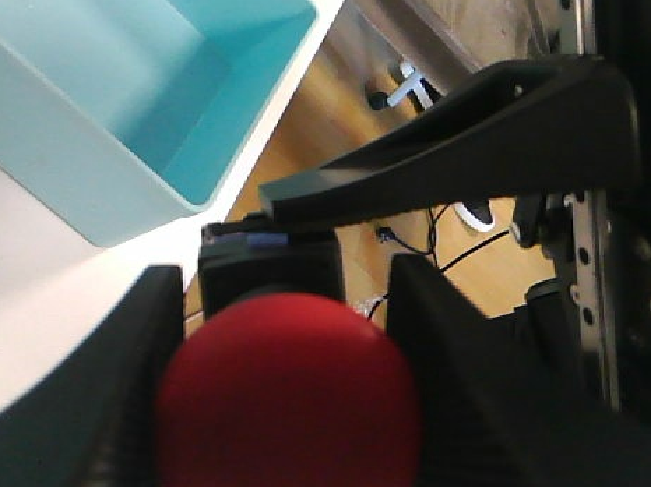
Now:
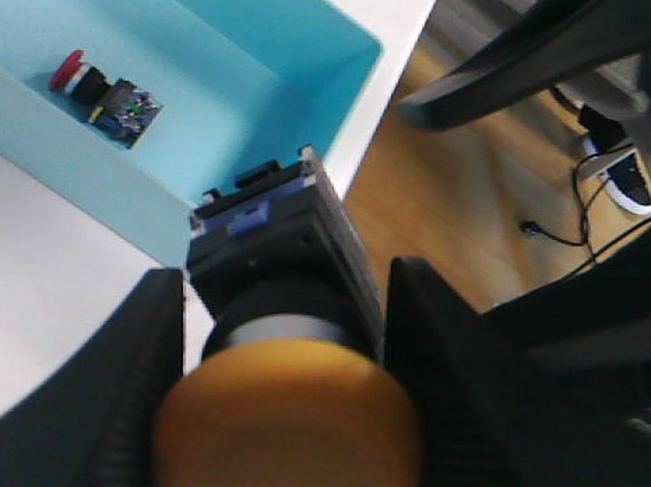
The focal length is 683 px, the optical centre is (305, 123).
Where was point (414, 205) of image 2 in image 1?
hidden
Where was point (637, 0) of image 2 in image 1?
moved
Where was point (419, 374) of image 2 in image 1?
on the gripper
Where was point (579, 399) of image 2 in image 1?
on the gripper
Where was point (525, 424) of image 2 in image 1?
on the gripper
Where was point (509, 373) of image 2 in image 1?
on the gripper
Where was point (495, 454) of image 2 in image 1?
on the gripper
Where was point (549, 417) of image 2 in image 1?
on the gripper
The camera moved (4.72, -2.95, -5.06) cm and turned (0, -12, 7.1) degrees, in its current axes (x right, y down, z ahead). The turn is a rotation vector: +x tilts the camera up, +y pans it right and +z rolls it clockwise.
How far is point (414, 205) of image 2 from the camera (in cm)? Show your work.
In image 1: hidden, so can't triangulate
Depth by eye ≈ 192.7 cm
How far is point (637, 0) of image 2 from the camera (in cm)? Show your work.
In image 1: it moved, so can't triangulate
Depth by eye ≈ 14.6 cm
